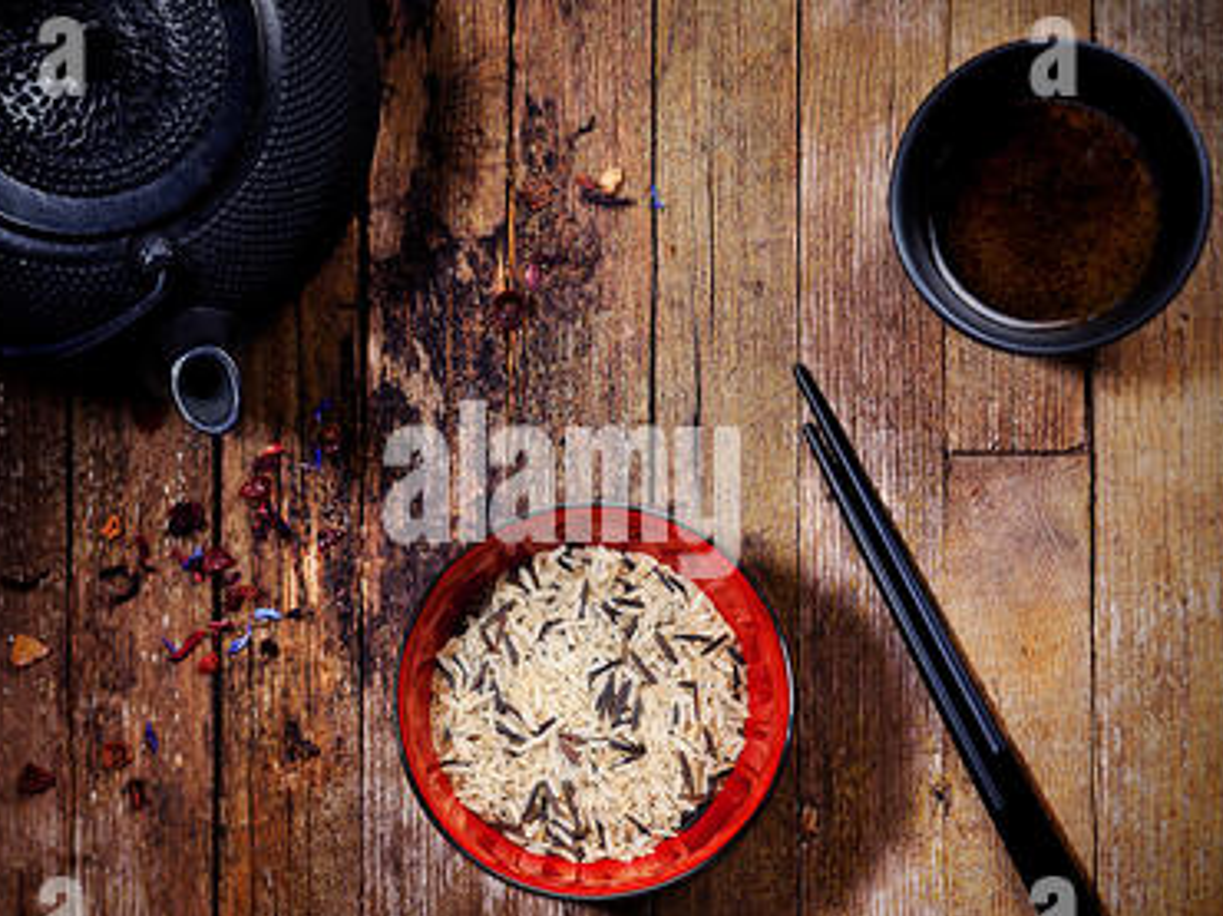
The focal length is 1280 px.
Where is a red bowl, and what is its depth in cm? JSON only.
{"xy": [732, 791], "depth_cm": 37.1}
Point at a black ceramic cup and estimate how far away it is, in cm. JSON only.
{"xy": [963, 137], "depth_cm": 37.4}
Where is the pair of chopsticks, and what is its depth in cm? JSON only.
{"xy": [966, 715], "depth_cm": 37.2}
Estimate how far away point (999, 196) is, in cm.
37.5
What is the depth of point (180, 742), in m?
0.40
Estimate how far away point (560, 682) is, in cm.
37.3
